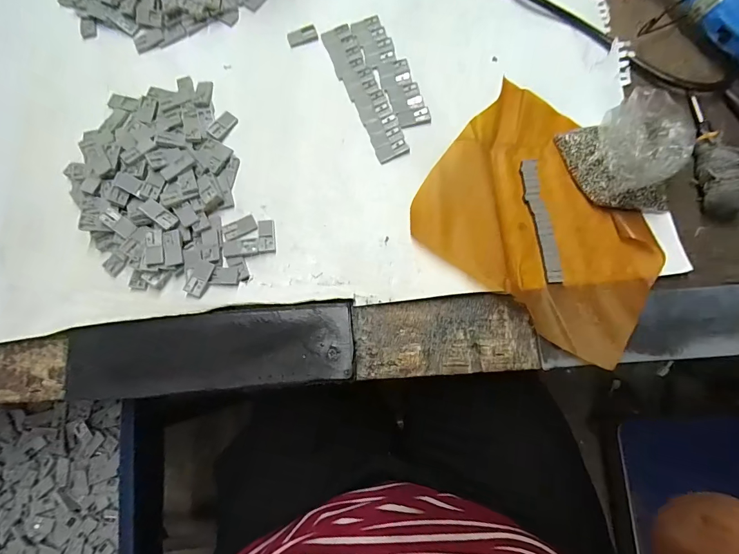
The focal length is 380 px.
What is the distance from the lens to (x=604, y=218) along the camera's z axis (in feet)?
1.03

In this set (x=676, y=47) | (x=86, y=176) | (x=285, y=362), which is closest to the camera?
(x=285, y=362)

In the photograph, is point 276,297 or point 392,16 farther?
point 392,16

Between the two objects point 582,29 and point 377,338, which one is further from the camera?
point 582,29

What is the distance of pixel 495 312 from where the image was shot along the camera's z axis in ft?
0.98

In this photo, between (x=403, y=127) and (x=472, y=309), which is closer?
(x=472, y=309)

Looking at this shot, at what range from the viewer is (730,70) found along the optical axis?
346mm

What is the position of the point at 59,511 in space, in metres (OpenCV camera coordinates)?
(-0.343, 0.260, 0.418)

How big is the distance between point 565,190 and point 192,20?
38.2 centimetres

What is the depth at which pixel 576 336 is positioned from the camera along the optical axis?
275mm

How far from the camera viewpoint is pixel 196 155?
324mm

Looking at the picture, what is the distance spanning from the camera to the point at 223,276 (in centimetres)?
30.1

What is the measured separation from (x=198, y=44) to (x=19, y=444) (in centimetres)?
49.5

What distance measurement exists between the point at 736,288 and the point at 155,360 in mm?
450

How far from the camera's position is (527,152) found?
0.33 m

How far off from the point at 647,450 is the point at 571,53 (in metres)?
0.93

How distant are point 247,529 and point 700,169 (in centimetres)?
49.4

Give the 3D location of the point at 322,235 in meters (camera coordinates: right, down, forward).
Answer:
(-0.039, -0.034, 0.314)

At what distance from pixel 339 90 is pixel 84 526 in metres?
0.54

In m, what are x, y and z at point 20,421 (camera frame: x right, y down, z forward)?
(-0.418, 0.174, 0.452)

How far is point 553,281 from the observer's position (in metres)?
0.30

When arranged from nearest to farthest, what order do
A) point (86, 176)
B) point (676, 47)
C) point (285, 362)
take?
point (285, 362) < point (86, 176) < point (676, 47)

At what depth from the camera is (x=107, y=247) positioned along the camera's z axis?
314mm
